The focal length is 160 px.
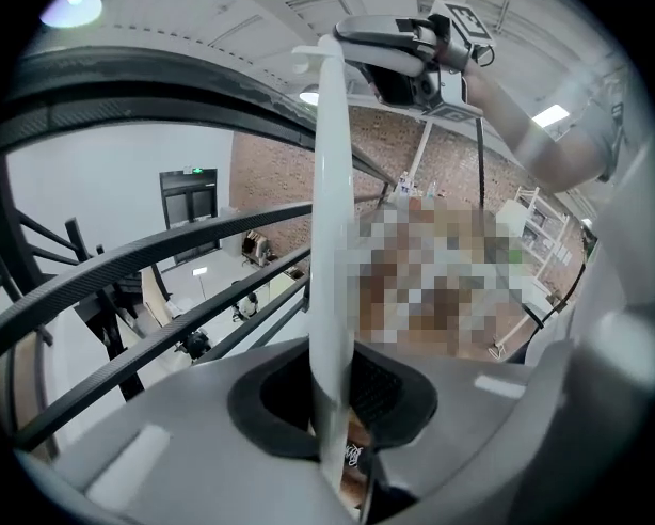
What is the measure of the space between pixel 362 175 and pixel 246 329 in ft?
12.03

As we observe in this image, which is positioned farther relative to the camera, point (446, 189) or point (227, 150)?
point (227, 150)

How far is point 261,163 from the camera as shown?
4.23 metres

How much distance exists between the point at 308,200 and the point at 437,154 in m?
3.16

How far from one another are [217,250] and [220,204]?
1.99m

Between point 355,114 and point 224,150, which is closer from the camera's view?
point 355,114

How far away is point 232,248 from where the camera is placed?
19.642 ft

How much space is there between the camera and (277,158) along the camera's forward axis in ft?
12.93

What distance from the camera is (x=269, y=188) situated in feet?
14.65

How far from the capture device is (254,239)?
515.8cm

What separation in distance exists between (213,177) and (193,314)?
252.38 inches

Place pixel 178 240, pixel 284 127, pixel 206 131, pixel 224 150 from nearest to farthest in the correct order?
pixel 178 240 → pixel 284 127 → pixel 206 131 → pixel 224 150

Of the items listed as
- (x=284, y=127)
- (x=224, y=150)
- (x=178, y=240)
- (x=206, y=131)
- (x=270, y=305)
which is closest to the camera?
(x=178, y=240)

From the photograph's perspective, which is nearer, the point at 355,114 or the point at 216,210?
the point at 355,114

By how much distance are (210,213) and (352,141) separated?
5488 mm

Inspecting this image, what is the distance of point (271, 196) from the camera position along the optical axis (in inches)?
179.19

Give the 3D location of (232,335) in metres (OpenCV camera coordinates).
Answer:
(-0.292, 0.226, 0.426)

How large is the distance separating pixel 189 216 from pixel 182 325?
20.908 ft

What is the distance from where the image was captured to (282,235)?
496.5 cm

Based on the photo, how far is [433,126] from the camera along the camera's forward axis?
2.21 m

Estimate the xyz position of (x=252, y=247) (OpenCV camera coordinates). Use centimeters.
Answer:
(-267.6, -54.7, 538.2)

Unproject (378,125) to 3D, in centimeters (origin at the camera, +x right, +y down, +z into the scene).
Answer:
(106.8, -284.7, 265.0)

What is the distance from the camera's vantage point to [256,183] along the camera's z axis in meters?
4.60
